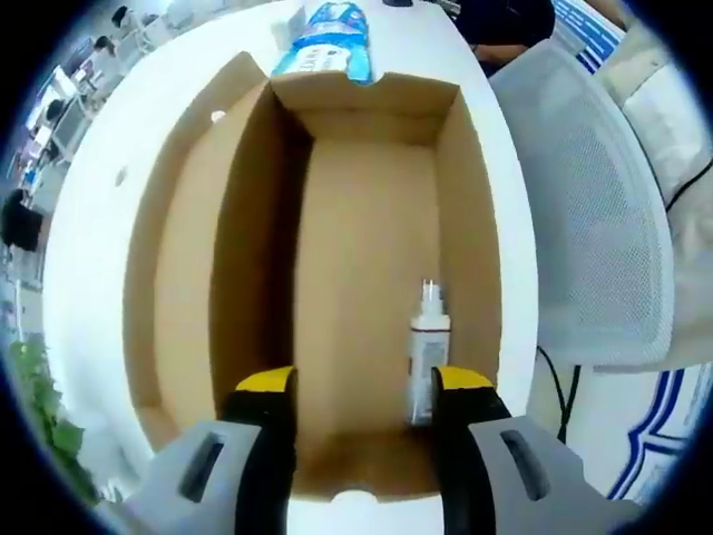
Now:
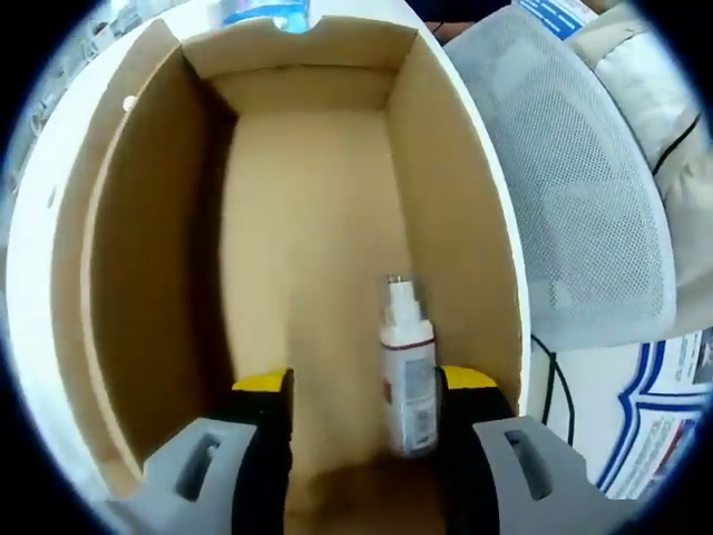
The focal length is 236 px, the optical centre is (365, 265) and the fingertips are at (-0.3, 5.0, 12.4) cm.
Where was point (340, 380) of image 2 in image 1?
[374, 352]
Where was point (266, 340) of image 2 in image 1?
[323, 316]
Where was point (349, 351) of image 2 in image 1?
[385, 331]
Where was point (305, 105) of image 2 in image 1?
[370, 137]
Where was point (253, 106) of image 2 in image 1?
[327, 132]
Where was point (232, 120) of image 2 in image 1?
[309, 142]
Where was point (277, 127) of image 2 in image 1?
[347, 153]
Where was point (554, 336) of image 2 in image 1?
[556, 349]
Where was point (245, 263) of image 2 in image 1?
[315, 258]
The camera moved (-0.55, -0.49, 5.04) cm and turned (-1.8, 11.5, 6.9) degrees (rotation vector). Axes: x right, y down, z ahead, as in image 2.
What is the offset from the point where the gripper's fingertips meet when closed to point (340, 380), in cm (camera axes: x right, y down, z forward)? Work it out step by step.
Same point in image 1: (374, 352)
Lens distortion: too large to triangulate
Estimated depth ≈ 13.5 cm
Right of the camera ≈ -1.6 cm
Down from the camera ≈ 7.2 cm
Offset = (right, down, depth) − fingertips = (-1.6, 7.2, 13.5) − (-0.3, 5.0, 12.4) = (-1.3, 2.2, 1.1) cm
Would closing now pinch that exact spot? no
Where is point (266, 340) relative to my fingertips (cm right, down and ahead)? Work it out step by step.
Same point in image 1: (323, 316)
Lens distortion: too large to triangulate
Estimated depth ≈ 13.0 cm
Right of the camera ≈ -6.0 cm
Down from the camera ≈ 4.6 cm
Offset = (right, down, depth) − fingertips = (-6.0, 4.6, 13.0) − (-0.3, 5.0, 12.4) = (-5.7, -0.4, 0.6) cm
Would closing now pinch that exact spot? no
